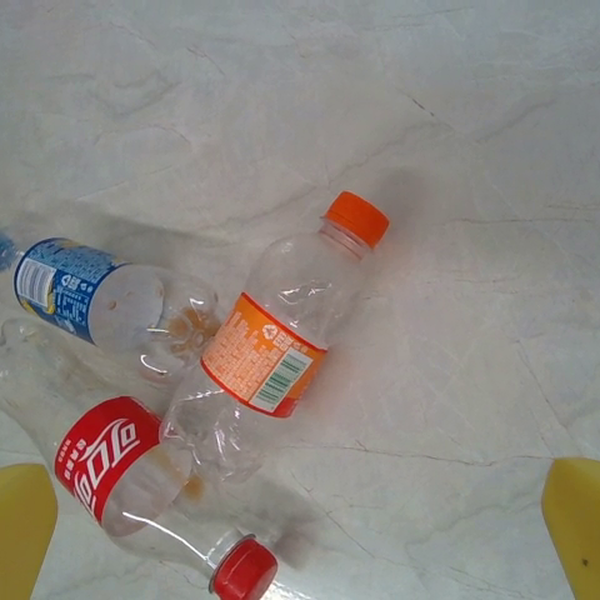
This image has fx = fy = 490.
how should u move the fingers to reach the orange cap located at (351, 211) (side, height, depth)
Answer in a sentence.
Move 0.028 metres right, 0.007 metres up and 0.164 metres forward.

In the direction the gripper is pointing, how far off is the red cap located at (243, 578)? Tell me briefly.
Around 0.077 metres forward.

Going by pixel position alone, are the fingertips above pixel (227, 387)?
No.

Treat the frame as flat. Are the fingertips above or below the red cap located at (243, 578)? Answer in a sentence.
The fingertips appear above the red cap located at (243, 578) in the frame.

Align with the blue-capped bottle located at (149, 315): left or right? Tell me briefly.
From what I can see, left.

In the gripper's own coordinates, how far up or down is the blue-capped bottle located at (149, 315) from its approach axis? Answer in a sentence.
For the arm to point straight at the blue-capped bottle located at (149, 315), its up/down shift in the gripper frame is 0.051 metres down.

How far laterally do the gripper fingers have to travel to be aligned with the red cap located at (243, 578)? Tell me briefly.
From here, 0.023 metres left.

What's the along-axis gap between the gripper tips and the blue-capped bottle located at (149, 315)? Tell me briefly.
Still 0.165 metres.

